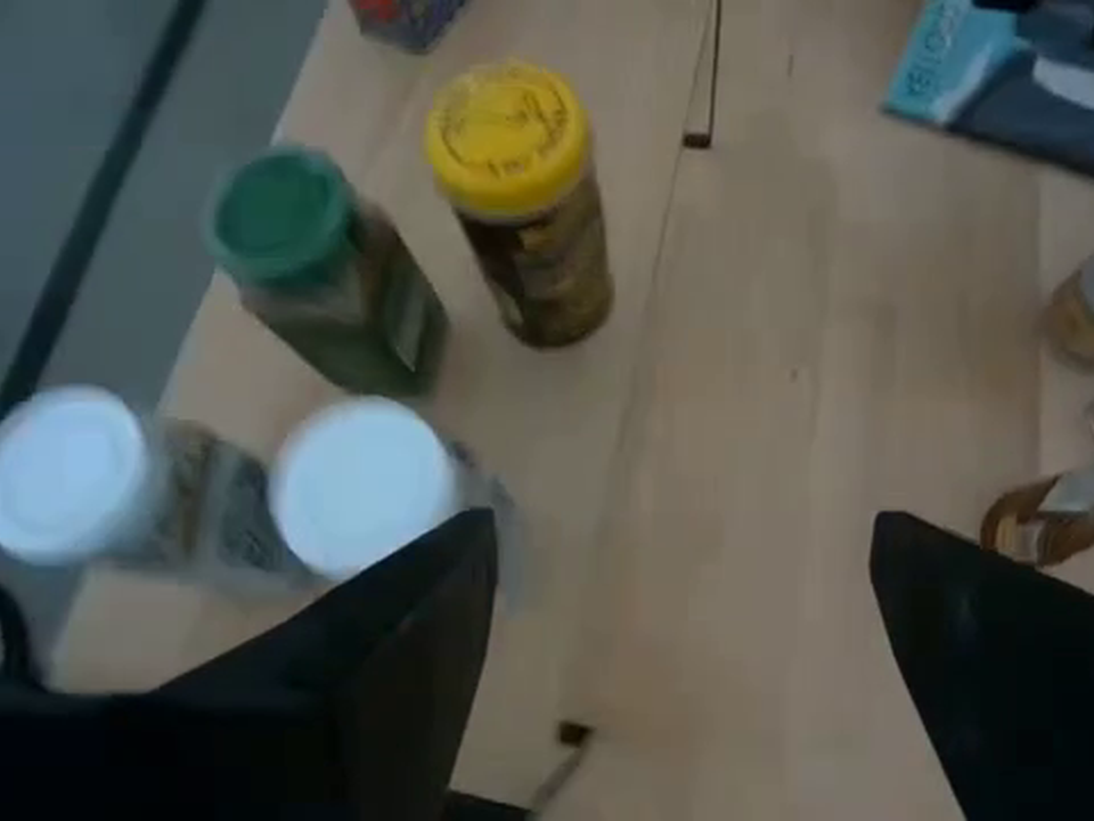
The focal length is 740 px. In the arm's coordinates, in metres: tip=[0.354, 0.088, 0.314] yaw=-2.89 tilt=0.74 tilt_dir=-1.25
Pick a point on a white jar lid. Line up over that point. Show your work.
White jar lid: at (60, 477)
Where the gripper would land: (683, 674)
Gap right in the image ≈ -0.156 m
Gap up in the image ≈ 0.034 m
Image right, in the arm's axes = (cos(yaw), sin(yaw)) = (cos(-2.89), sin(-2.89)) = (-0.969, -0.249)
Image up, in the arm's axes = (-sin(yaw), cos(yaw)) = (0.249, -0.969)
Move = gap right * image right + gap up * image up = -0.156 * (-0.969, -0.249) + 0.034 * (0.249, -0.969) = (0.160, 0.006) m
Goal = tip + move = (0.354, 0.088) + (0.160, 0.006) = (0.514, 0.094) m
Distance to move = sqrt(0.160^2 + 0.006^2) = 0.160 m
Already lined up (within 0.02 m)? 0.160 >= 0.02, so no
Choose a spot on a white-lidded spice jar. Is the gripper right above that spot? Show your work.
White-lidded spice jar: at (110, 486)
Where the gripper would land: (683, 674)
Gap right in the image ≈ -0.144 m
Gap up in the image ≈ 0.032 m
Image right, in the arm's axes = (cos(yaw), sin(yaw)) = (cos(-2.89), sin(-2.89)) = (-0.969, -0.249)
Image up, in the arm's axes = (-sin(yaw), cos(yaw)) = (0.249, -0.969)
Move = gap right * image right + gap up * image up = -0.144 * (-0.969, -0.249) + 0.032 * (0.249, -0.969) = (0.148, 0.005) m
Goal = tip + move = (0.354, 0.088) + (0.148, 0.005) = (0.502, 0.093) m
Distance to move = sqrt(0.148^2 + 0.005^2) = 0.148 m
Lined up (within 0.02 m)? 0.148 >= 0.02, so no
